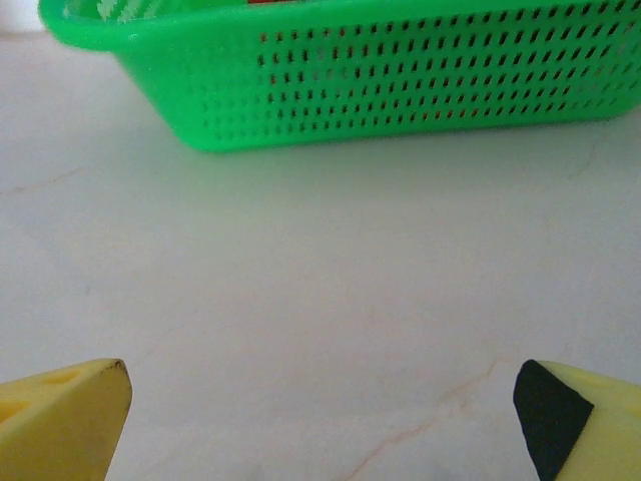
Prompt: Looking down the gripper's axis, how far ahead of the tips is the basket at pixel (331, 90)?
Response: 0.147 meters

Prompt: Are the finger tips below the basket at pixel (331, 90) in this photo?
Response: yes

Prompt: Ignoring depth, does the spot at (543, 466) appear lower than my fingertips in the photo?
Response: yes

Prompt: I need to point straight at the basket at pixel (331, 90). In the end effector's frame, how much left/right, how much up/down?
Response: right: 0.004 meters, up: 0.050 meters

